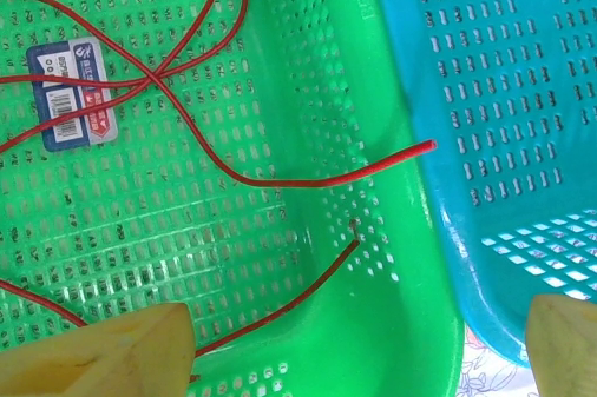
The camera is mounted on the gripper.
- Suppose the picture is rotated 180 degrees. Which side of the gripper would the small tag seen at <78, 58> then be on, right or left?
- right
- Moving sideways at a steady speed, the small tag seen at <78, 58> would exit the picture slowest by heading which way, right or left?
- right
